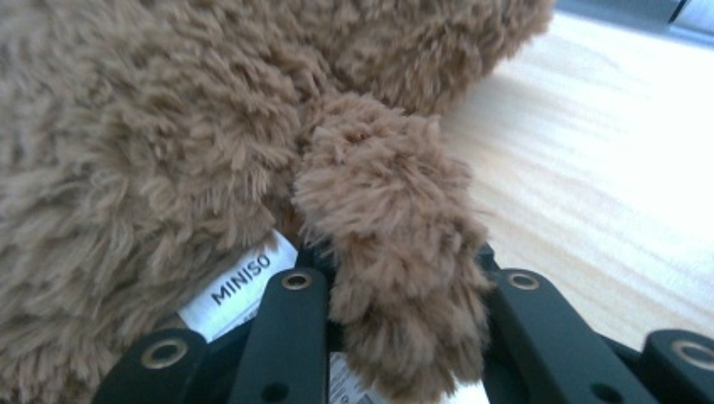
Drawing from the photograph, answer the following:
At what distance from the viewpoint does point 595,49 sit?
0.713 ft

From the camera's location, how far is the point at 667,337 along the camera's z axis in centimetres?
6.2

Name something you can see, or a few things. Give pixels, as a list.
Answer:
- white sewn-in label [239, 281]

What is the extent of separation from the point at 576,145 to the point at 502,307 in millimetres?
140

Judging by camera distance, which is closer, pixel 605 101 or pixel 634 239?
pixel 634 239

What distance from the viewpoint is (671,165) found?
16.4cm

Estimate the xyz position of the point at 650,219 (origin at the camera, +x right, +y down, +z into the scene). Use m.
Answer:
(0.121, 0.007, 0.150)

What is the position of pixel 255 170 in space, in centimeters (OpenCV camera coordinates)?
(-3.3, -1.0, 11.9)

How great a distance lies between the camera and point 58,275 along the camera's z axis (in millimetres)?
92

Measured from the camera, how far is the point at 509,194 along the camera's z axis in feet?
0.54

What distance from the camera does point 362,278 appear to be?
7.4 centimetres

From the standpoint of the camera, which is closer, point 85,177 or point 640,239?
point 85,177

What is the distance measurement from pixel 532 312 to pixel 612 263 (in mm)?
99

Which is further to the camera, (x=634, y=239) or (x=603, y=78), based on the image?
(x=603, y=78)

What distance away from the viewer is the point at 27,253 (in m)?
0.09

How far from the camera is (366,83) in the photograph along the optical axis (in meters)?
0.14

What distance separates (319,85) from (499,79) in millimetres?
123

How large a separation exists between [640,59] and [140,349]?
10.57 inches
